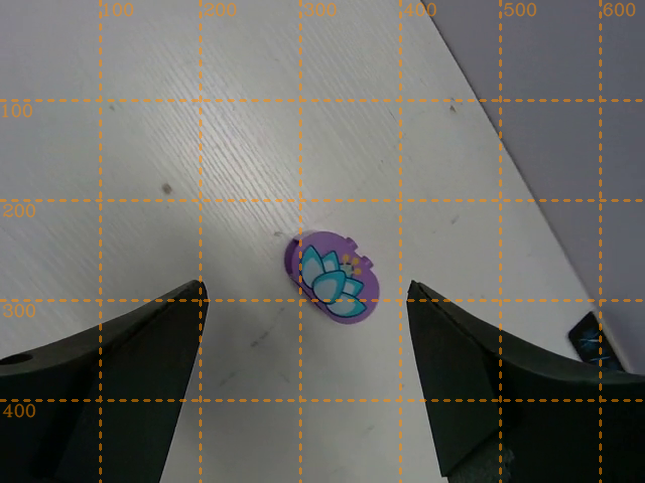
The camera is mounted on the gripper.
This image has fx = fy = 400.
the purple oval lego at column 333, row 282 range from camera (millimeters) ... 239
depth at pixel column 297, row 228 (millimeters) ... 263
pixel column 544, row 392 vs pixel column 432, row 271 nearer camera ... pixel column 544, row 392
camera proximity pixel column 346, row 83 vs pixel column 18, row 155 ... pixel column 18, row 155
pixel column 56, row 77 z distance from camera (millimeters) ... 223
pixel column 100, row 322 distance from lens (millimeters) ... 236
